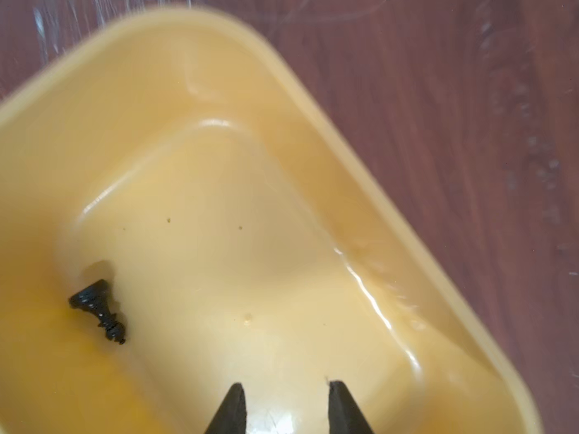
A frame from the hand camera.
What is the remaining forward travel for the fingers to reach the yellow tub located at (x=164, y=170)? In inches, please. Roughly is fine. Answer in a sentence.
Along the tool axis, the yellow tub located at (x=164, y=170) sits beyond the tool tip by 4 inches.
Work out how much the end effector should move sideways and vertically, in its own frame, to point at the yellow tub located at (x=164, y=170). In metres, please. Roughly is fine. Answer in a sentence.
The alignment correction needed for the yellow tub located at (x=164, y=170) in the gripper frame is 0.07 metres left and 0.05 metres up.
